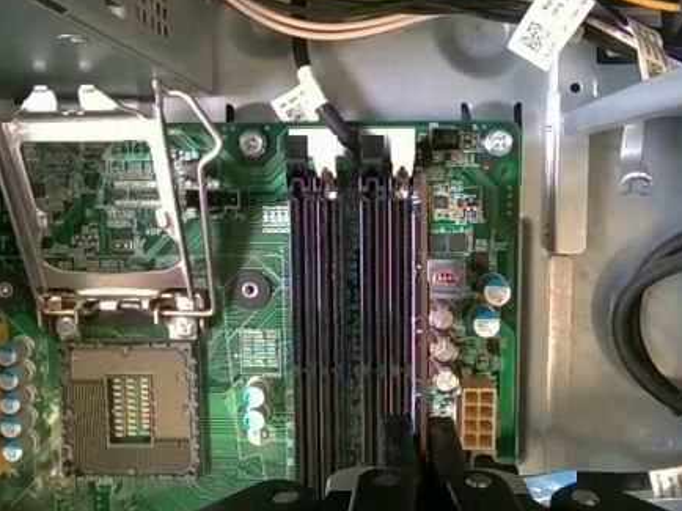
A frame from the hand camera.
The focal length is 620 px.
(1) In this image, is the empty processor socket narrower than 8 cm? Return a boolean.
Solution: true
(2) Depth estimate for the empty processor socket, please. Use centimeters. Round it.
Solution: 19
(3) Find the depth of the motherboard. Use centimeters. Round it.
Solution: 18
